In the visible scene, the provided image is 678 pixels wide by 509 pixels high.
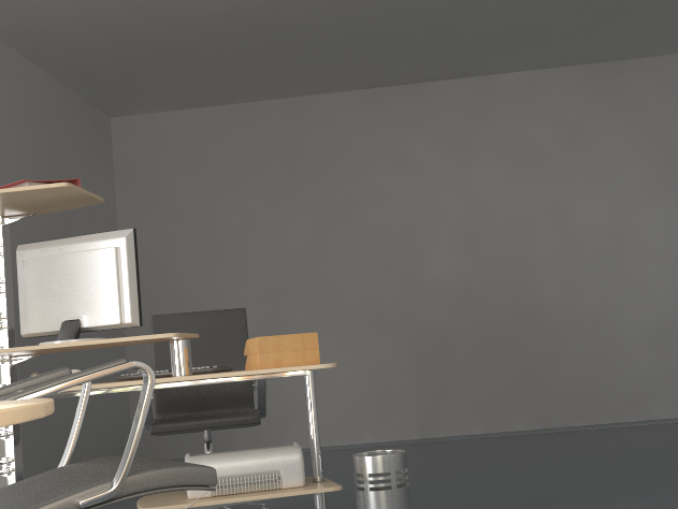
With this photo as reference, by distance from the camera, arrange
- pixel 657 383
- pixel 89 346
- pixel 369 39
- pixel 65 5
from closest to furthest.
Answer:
pixel 89 346
pixel 65 5
pixel 369 39
pixel 657 383

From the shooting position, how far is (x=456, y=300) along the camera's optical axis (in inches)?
309

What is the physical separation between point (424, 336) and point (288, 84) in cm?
235

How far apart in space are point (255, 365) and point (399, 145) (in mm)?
4799

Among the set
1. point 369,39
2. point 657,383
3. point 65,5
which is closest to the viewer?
point 65,5

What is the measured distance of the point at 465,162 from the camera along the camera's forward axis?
796 cm

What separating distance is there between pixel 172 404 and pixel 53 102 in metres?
3.24

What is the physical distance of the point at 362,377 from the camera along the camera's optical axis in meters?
7.87

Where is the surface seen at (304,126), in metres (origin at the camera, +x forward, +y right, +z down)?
(8.12, -0.29, -1.09)

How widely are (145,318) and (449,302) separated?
257 centimetres

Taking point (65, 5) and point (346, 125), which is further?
point (346, 125)

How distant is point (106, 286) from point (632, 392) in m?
5.27

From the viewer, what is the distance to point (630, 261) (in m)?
7.75

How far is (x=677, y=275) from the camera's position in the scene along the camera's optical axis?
7696 millimetres

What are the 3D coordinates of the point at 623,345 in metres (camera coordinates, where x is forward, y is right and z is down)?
(7.68, 2.30, 0.73)

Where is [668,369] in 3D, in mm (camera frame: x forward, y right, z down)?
(7632, 2653, 929)

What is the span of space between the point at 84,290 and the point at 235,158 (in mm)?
4634

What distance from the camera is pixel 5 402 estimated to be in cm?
114

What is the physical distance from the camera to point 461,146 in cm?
798

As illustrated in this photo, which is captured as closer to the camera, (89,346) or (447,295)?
(89,346)

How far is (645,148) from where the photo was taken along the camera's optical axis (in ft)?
25.6

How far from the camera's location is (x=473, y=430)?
773cm
